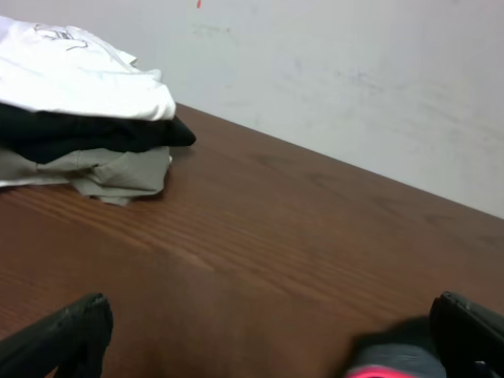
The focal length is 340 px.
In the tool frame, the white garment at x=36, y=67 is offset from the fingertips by 21 cm to the left, 4 cm up and 24 cm forward.
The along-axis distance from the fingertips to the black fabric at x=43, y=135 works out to 20 cm.
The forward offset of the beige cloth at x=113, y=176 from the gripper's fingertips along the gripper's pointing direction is 22 cm.
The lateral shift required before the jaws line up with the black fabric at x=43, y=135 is 19 cm to the left.
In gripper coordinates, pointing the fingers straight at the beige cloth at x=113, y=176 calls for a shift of 15 cm to the left and 6 cm down.
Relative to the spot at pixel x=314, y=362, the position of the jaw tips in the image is higher.
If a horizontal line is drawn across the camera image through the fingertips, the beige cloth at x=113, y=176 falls above it.
